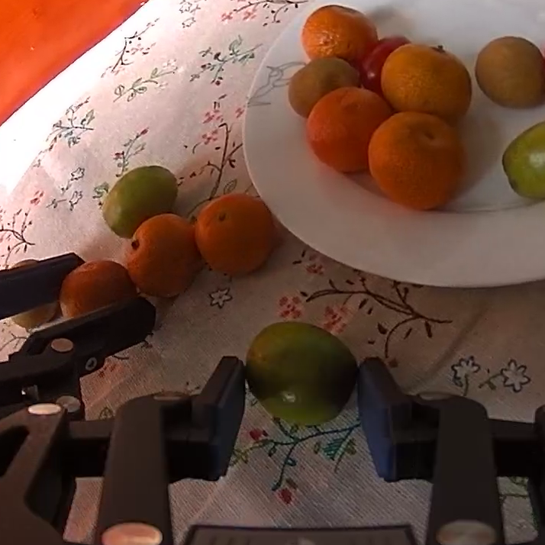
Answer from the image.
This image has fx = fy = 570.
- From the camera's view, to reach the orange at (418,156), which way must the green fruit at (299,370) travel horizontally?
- Right
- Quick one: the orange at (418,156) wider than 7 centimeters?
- No
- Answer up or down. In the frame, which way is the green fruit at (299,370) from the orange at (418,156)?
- Down
